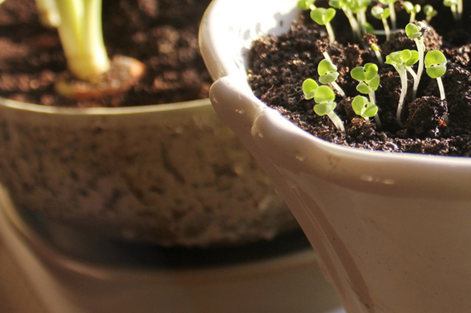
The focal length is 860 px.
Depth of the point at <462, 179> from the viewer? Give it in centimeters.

Around 19.0 cm

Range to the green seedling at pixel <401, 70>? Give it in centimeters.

Around 23.7 cm

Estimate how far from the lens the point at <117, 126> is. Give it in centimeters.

Around 30.7 cm

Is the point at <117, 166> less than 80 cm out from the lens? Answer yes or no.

Yes

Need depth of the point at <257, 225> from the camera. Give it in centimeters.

Around 33.2 cm

